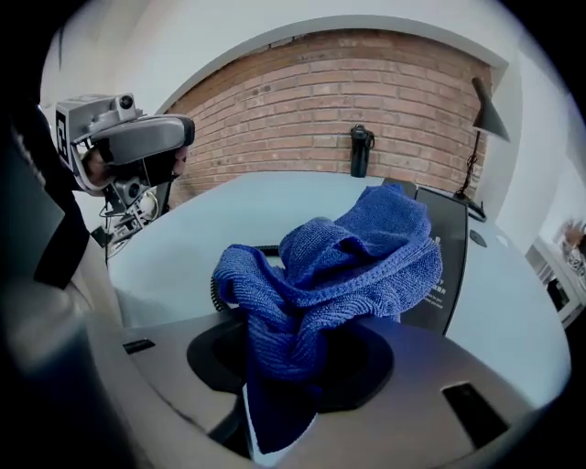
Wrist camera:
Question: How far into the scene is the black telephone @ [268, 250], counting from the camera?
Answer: 8.1 inches

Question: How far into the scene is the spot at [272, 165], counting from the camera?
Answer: 29.0 inches

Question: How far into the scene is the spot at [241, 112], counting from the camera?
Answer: 23.9 inches

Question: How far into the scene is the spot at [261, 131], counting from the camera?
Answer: 25.3 inches

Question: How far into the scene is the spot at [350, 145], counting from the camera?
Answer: 20.9 inches

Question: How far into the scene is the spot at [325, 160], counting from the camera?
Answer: 24.2 inches

